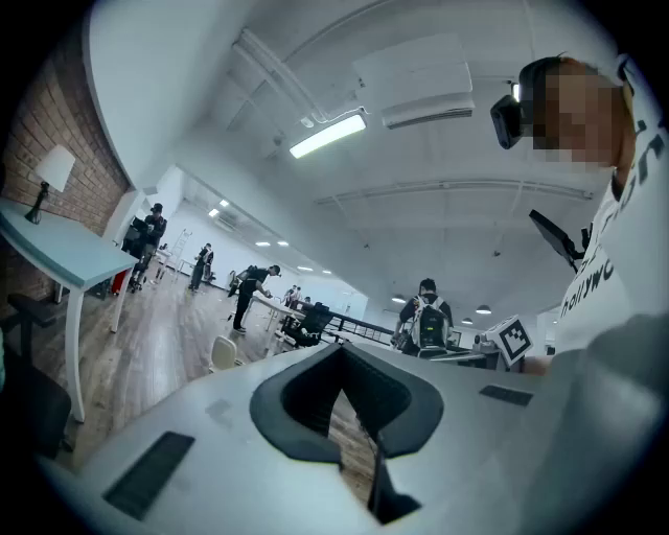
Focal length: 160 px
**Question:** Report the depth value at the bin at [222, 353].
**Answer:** Approx. 81 centimeters

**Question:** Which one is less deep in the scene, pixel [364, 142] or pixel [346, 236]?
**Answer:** Pixel [364, 142]

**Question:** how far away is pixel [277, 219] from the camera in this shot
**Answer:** Approx. 317 centimeters

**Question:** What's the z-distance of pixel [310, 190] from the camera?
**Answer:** Approx. 354 centimeters

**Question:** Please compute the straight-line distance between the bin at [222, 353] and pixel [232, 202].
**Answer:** Approx. 258 centimeters

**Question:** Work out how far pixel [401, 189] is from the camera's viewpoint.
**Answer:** Approx. 265 centimeters

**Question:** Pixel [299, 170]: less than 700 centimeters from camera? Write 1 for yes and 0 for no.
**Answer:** 1

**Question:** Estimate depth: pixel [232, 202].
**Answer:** Approx. 239 centimeters

